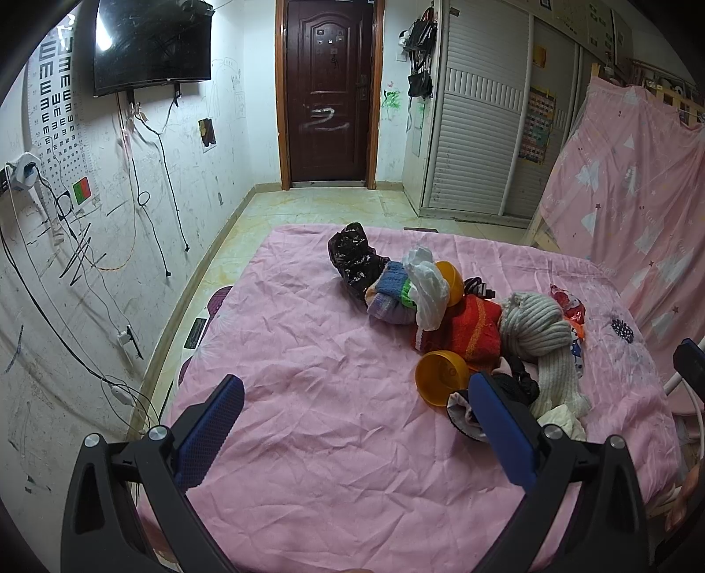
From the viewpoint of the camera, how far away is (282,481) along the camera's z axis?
0.469ft

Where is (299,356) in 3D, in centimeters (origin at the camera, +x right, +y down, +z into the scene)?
(-4.5, 4.6, 21.4)

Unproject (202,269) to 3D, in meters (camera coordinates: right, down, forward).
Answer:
(-0.914, -0.186, 1.447)

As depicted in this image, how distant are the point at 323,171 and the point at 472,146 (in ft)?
4.614

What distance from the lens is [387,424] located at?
0.579ft

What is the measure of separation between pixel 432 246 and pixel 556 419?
260 mm

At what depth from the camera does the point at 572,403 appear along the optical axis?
14.9 cm

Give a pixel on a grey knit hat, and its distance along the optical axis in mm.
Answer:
(533, 326), 177 mm

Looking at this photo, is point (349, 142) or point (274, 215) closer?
point (274, 215)

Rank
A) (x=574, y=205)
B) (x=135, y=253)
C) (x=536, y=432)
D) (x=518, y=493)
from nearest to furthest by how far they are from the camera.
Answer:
(x=536, y=432)
(x=518, y=493)
(x=135, y=253)
(x=574, y=205)

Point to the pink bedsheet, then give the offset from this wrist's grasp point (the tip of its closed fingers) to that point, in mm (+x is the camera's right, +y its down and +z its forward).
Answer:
(308, 396), offset (-33, 36, 59)

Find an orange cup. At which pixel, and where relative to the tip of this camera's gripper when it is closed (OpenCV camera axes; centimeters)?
(440, 374), offset (6.6, 2.2, 6.3)

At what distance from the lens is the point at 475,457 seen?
0.155 metres

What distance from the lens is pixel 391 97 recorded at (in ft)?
6.081

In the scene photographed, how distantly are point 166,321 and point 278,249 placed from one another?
3.579 ft

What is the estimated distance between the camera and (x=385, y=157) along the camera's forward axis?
7.477 feet

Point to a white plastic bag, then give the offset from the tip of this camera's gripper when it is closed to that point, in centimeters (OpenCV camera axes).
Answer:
[425,288], offset (5.1, -4.3, 5.7)

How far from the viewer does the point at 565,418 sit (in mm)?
135

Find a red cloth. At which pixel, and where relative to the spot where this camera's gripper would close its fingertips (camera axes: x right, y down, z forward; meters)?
(467, 330), offset (0.089, -0.011, 0.068)

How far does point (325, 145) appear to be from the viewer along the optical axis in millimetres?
2231

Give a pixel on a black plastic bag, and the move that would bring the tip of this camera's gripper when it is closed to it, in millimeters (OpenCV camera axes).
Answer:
(352, 260), offset (-1, -74, 133)

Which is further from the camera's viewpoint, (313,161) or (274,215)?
(313,161)

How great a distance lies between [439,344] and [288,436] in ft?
0.442
